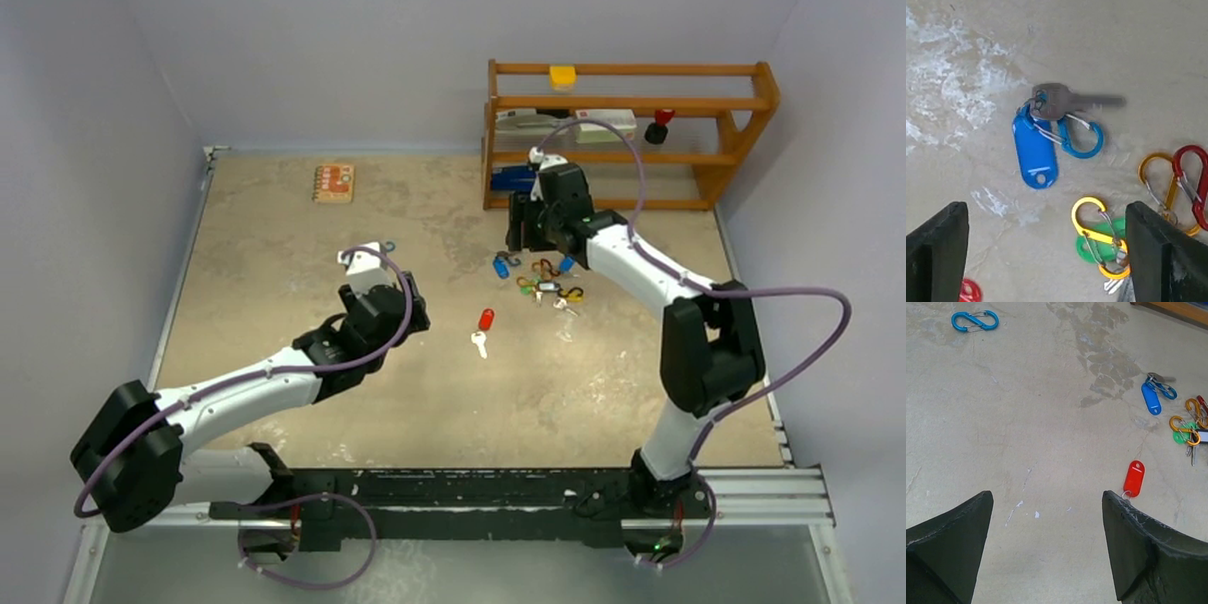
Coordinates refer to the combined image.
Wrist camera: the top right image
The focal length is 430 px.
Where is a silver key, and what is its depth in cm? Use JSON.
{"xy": [1064, 99], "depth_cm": 25.0}
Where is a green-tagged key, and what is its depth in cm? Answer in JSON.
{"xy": [1099, 247], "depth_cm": 25.5}
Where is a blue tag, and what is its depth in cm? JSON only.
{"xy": [1035, 146], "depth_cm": 25.6}
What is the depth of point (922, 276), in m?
0.095
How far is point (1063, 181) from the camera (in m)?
0.258
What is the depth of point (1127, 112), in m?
0.247
